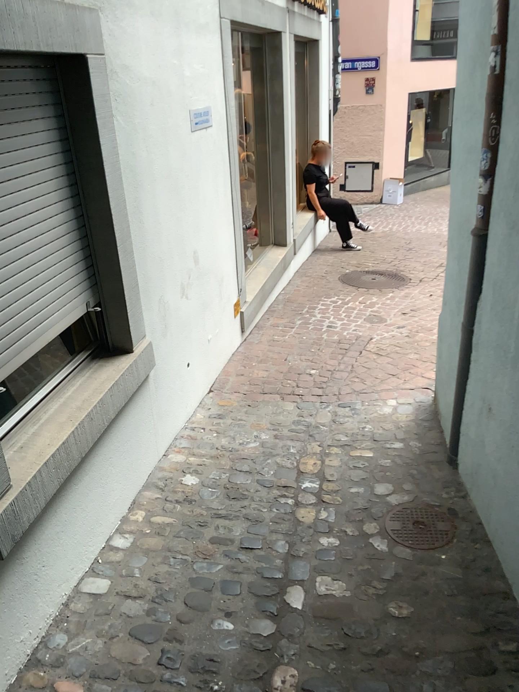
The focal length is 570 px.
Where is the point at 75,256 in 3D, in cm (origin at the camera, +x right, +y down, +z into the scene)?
(-70, -31, 219)

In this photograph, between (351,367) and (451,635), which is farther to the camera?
(351,367)

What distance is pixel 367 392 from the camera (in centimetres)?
353

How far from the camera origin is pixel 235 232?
410 cm

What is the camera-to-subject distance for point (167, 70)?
8.99 ft

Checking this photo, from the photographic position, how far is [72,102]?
2.07 m

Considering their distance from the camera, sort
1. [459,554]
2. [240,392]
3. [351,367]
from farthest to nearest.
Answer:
[351,367], [240,392], [459,554]

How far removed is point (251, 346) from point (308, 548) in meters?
2.19

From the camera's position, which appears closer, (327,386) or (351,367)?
(327,386)

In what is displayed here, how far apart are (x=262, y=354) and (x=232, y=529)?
1.90m

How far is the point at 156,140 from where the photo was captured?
2.66 metres

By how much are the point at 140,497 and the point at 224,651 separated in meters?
0.89

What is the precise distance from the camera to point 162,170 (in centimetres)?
274

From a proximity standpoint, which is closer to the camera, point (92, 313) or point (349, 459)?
point (92, 313)

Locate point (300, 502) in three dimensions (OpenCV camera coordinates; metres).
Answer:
(0.19, 0.73, 2.56)

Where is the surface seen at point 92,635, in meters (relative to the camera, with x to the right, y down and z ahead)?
(-0.55, 0.98, 1.89)

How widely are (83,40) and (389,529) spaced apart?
7.09 feet

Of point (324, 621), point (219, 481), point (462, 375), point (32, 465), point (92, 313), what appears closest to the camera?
point (32, 465)

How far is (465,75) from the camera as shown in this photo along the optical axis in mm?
2326

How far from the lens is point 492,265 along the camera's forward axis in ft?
6.91

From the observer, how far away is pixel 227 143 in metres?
3.82

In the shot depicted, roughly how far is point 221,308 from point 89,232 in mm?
1702

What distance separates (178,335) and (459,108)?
171 cm
